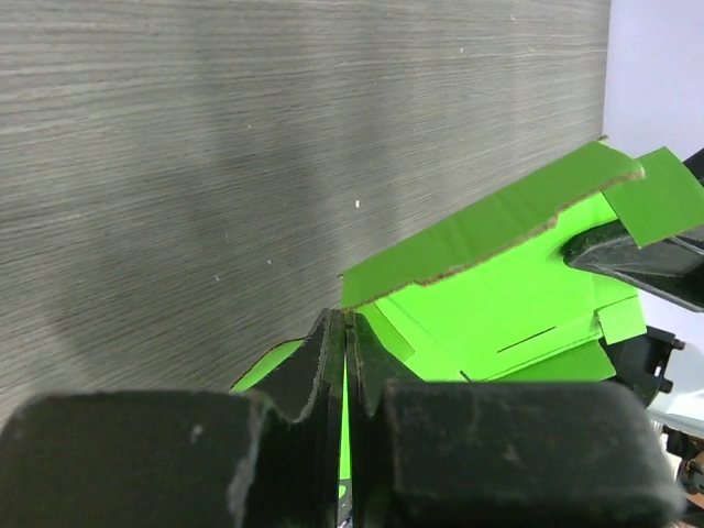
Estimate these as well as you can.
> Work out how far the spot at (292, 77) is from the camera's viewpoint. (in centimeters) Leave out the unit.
25.1
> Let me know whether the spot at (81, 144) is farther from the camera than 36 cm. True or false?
False
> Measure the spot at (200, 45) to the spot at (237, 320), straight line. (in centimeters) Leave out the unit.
14.6
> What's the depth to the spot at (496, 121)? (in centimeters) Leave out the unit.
41.9
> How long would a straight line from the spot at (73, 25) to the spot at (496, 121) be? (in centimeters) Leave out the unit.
35.6
